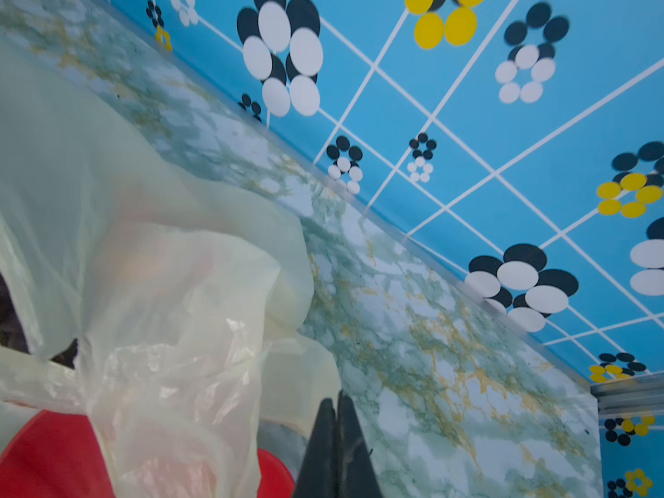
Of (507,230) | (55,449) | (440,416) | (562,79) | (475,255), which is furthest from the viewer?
(475,255)

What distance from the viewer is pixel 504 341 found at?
0.46m

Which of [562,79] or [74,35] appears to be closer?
[562,79]

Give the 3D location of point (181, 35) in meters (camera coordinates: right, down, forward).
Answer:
(-0.256, -0.341, 0.502)

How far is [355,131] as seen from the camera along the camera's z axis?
0.46 m

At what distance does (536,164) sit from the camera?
0.36 meters

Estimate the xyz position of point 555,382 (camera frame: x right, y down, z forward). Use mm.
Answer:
(342, 192, 459)

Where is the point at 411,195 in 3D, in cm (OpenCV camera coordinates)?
(12.8, -8.1, 47.5)

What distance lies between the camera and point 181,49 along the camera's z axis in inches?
20.34

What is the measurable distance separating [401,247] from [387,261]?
1.62 inches

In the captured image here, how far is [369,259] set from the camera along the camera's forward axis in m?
0.44

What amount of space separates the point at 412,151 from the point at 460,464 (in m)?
0.38

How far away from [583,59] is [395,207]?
27.6 cm

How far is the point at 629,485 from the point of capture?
427 mm

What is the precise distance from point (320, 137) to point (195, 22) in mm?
266

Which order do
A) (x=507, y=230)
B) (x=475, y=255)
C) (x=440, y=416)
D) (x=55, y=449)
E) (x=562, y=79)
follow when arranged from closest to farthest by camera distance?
(x=55, y=449)
(x=562, y=79)
(x=440, y=416)
(x=507, y=230)
(x=475, y=255)

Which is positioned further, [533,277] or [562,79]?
[533,277]

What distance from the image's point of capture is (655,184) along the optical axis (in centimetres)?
31.9

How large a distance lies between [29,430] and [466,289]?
0.53 meters

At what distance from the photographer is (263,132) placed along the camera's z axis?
19.75 inches

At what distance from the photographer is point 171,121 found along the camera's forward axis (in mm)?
434

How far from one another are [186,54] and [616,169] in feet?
2.12

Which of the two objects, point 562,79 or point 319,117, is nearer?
point 562,79
